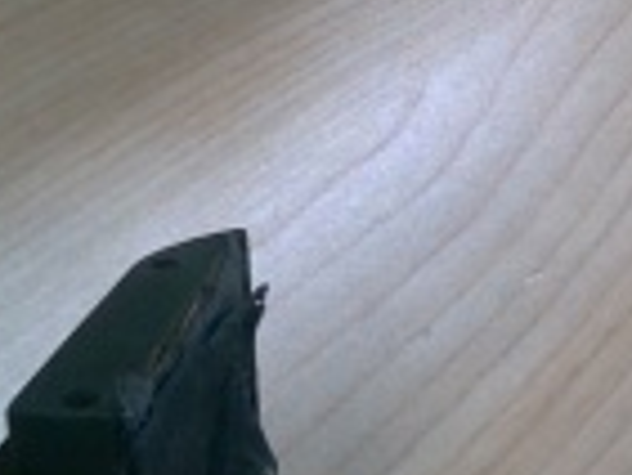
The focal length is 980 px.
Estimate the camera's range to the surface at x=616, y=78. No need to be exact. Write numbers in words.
seventeen centimetres
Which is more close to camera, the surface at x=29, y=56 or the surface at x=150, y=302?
the surface at x=150, y=302
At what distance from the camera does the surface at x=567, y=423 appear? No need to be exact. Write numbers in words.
fifteen centimetres
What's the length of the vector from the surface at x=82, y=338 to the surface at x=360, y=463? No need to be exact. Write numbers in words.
seven centimetres
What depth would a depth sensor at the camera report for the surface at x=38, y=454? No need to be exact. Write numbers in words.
seven centimetres
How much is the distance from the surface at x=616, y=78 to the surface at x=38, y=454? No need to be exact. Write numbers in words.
thirteen centimetres
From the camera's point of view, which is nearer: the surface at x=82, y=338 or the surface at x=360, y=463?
the surface at x=82, y=338
